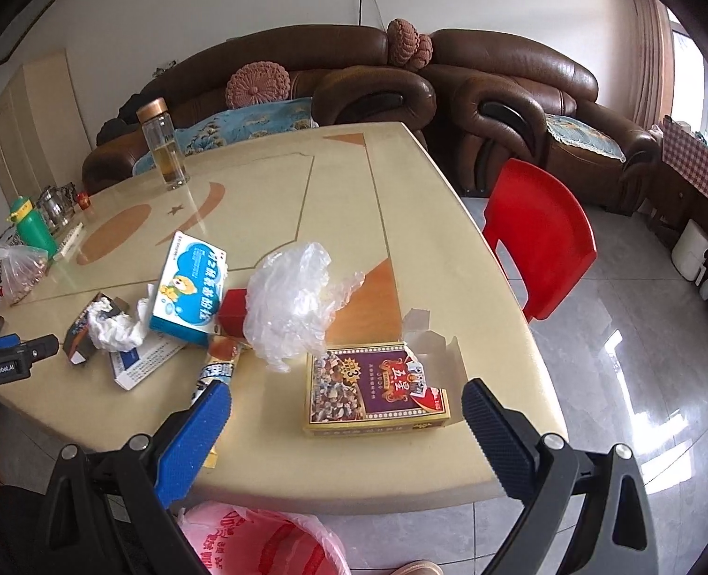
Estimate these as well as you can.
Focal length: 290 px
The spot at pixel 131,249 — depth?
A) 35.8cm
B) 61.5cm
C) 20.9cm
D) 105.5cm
A)
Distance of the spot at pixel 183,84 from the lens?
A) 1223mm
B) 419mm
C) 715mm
A)
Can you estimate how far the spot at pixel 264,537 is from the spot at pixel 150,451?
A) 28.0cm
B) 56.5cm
B)
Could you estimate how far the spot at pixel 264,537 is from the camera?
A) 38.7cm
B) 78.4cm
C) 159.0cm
A)
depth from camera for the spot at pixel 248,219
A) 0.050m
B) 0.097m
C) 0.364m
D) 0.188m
C)
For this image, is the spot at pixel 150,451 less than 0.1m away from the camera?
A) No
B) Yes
B)
